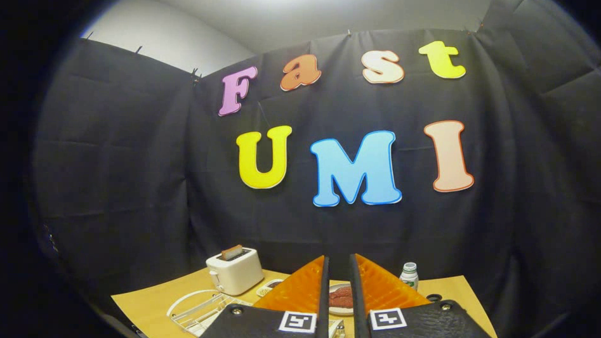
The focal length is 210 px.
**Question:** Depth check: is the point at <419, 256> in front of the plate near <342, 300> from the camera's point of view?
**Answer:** No.

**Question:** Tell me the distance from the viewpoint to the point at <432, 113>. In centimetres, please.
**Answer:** 66.2 cm.

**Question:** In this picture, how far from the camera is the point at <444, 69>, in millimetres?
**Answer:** 653 mm.

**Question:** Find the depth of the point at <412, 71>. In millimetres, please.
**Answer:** 714 mm.

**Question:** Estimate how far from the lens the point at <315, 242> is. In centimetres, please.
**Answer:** 79.5 cm.

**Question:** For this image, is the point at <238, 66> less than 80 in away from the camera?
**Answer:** Yes.

